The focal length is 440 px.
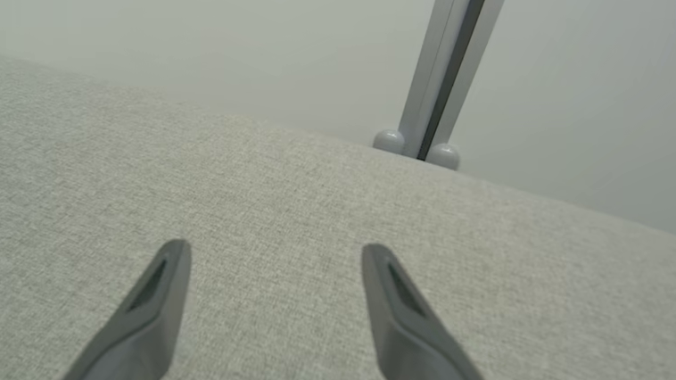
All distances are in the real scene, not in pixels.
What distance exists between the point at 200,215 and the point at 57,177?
0.253 ft

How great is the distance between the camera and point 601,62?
48.4 cm

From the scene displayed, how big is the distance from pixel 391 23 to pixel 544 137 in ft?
0.712

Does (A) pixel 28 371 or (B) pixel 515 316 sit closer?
(A) pixel 28 371

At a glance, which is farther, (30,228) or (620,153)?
(620,153)

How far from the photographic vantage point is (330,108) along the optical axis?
590 mm

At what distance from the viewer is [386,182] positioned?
0.259m

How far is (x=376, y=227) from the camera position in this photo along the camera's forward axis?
21.6cm

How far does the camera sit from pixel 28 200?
7.23 inches

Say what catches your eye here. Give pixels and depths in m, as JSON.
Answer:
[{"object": "grey metal post", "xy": [452, 30], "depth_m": 0.512}, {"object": "pale wall", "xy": [159, 3], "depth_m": 0.586}]

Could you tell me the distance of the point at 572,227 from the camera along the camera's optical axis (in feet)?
0.848

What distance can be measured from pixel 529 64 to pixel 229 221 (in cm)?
42.2

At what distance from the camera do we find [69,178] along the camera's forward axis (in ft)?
0.662

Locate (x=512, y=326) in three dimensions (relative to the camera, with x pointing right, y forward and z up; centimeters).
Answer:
(6.8, 17.6, -5.4)

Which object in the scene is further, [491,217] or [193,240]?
[491,217]

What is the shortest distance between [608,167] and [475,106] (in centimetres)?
16.2

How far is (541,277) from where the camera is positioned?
0.680 feet

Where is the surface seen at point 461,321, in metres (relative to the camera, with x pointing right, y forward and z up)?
(0.048, 0.173, -0.051)
